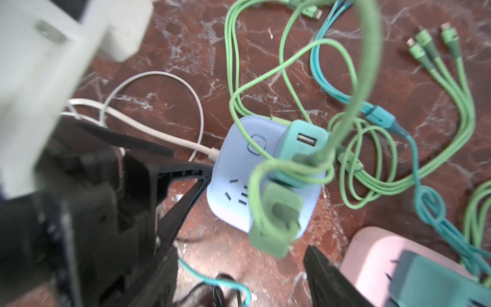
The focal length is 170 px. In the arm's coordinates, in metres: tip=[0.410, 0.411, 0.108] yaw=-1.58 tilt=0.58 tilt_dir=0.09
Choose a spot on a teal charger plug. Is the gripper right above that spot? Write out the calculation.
Teal charger plug: at (302, 140)
Going straight down, the gripper lands at: (242, 221)
Error right in the image: about 0.042 m
Error up in the image: about 0.060 m
Image right, in the arm's axes = (cos(yaw), sin(yaw)) = (cos(-1.58), sin(-1.58)) = (-0.009, -1.000)
Image up, in the arm's axes = (-sin(yaw), cos(yaw)) = (1.000, -0.009)
Move = error right * image right + error up * image up = 0.042 * (-0.009, -1.000) + 0.060 * (1.000, -0.009) = (0.060, -0.043) m
New position = tip + move = (0.410, 0.411) + (0.060, -0.043) = (0.470, 0.368) m
Length of the move = sqrt(0.060^2 + (-0.043)^2) = 0.074 m
Lined up (within 0.02 m)? 0.074 >= 0.02, so no
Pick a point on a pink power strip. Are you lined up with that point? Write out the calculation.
Pink power strip: at (376, 248)
Going straight down, the gripper lands at: (242, 221)
Error right in the image: about 0.119 m
Error up in the image: about -0.023 m
Image right, in the arm's axes = (cos(yaw), sin(yaw)) = (cos(-1.58), sin(-1.58)) = (-0.009, -1.000)
Image up, in the arm's axes = (-sin(yaw), cos(yaw)) = (1.000, -0.009)
Move = error right * image right + error up * image up = 0.119 * (-0.009, -1.000) + (-0.023) * (1.000, -0.009) = (-0.024, -0.119) m
New position = tip + move = (0.410, 0.411) + (-0.024, -0.119) = (0.386, 0.292) m
Length of the move = sqrt((-0.024)^2 + (-0.119)^2) = 0.121 m
Lined up (within 0.02 m)? 0.121 >= 0.02, so no
